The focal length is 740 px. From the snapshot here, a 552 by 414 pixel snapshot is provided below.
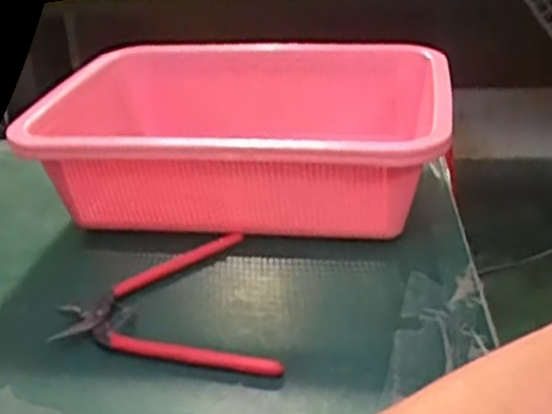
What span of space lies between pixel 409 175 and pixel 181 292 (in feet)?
0.535

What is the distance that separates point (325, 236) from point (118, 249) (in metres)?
0.147

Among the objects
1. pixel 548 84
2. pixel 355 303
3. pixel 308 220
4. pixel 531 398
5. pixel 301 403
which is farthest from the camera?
pixel 548 84

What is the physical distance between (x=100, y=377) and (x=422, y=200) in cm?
26.6

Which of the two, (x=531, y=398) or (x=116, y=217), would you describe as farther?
(x=116, y=217)

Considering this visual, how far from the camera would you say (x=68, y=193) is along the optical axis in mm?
520

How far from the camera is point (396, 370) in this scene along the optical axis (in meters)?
0.403

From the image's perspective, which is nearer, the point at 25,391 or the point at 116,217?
the point at 25,391

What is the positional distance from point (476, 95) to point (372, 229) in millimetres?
1876

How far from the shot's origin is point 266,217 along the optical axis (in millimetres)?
508

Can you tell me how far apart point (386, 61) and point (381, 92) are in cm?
3.0

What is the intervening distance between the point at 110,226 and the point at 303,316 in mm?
167

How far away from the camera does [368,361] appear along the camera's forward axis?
40.7 cm

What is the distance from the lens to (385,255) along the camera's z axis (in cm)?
49.9

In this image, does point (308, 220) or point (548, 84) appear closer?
point (308, 220)

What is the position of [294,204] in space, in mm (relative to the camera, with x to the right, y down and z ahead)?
(13, -2, 493)

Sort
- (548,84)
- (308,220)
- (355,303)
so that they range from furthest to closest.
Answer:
(548,84) → (308,220) → (355,303)

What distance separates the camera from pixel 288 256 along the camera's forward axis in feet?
1.641

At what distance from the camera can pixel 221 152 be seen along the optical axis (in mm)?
458

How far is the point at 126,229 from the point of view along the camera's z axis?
53.3 cm

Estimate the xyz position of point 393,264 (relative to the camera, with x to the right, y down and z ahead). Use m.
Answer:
(0.078, 0.038, 0.489)

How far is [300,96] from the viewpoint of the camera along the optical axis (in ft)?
2.045

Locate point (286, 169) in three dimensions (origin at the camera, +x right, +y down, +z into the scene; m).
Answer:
(0.007, -0.024, 0.473)
